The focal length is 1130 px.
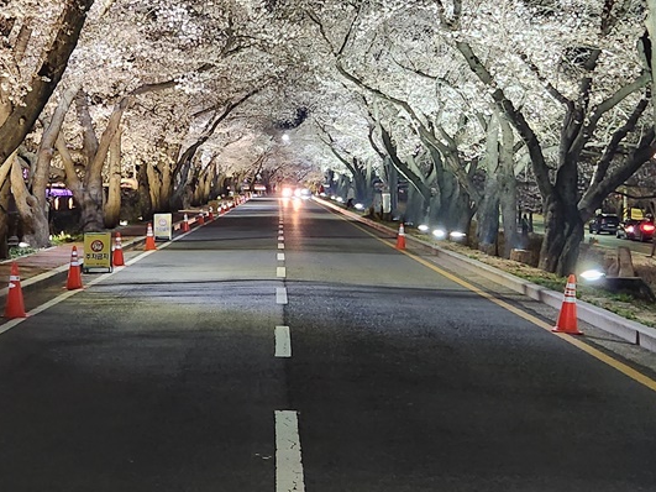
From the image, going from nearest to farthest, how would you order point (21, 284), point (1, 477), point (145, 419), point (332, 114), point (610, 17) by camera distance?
point (1, 477), point (145, 419), point (21, 284), point (610, 17), point (332, 114)

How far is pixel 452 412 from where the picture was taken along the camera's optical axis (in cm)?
902

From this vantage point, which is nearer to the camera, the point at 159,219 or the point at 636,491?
the point at 636,491

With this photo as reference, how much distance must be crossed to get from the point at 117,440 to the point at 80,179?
3645 centimetres

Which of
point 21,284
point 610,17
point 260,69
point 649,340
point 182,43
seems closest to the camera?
point 649,340

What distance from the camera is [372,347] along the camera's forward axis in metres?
12.4

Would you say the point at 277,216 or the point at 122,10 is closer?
the point at 122,10

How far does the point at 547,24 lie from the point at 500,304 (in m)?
10.0

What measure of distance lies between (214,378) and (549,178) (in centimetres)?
1912

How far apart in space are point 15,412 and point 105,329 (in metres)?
5.11

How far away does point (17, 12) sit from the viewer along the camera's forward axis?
70.9 ft

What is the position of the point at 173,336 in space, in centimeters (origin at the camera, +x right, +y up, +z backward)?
(-179, -104, -1306)

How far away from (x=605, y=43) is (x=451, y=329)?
1123 cm

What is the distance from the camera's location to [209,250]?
102ft

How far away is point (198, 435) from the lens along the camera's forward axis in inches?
313

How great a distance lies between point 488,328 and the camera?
14615 mm

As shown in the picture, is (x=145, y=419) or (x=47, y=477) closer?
(x=47, y=477)

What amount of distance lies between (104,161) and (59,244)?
22.7 feet

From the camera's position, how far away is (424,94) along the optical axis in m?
38.6

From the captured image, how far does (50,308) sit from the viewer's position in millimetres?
16260

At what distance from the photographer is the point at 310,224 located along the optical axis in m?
55.1

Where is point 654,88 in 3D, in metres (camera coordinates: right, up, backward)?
(5.01, 2.45, -17.64)

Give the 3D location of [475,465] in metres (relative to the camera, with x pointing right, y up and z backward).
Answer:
(0.92, -1.37, -7.34)
